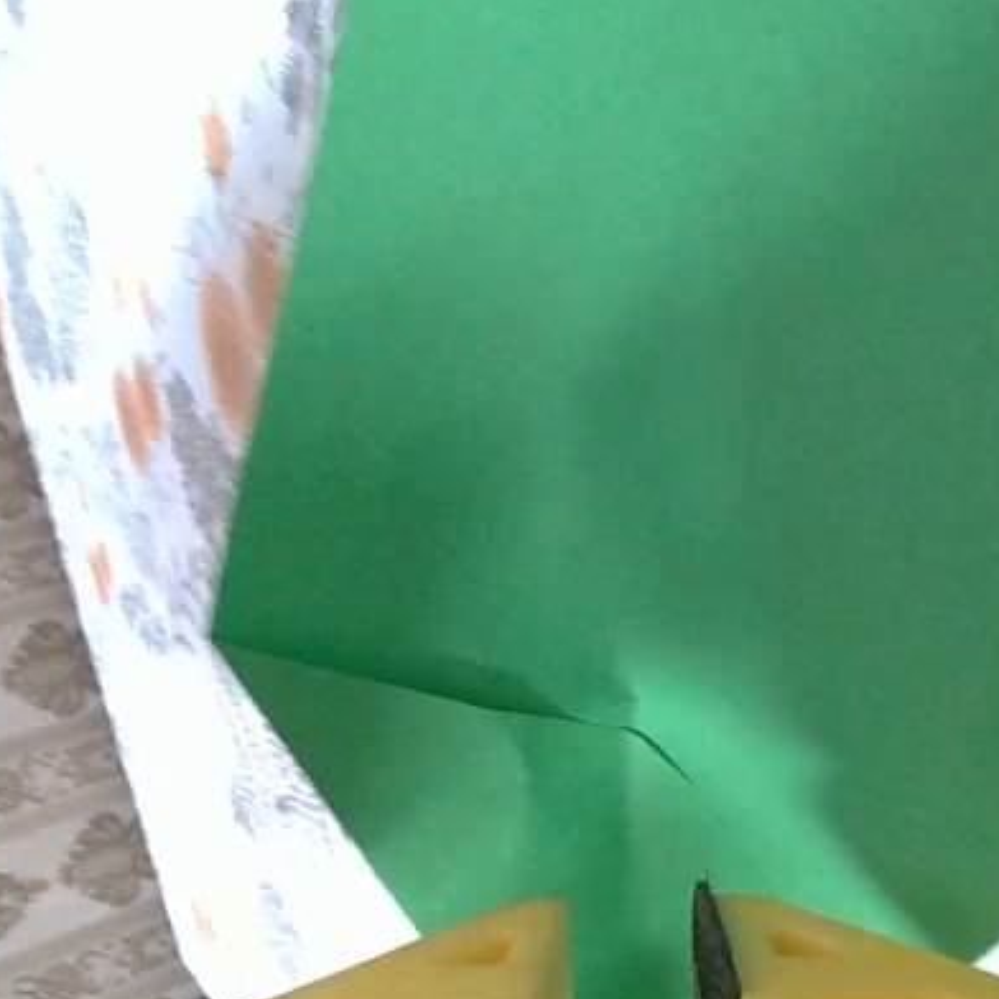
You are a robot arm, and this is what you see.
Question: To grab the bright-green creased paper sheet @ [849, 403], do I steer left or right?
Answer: Pretty sure it's right.

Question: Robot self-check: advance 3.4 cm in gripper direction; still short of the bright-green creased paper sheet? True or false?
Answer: false

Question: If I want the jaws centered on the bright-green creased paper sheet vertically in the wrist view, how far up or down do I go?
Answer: 4.7 cm up relative to the gripper axis.

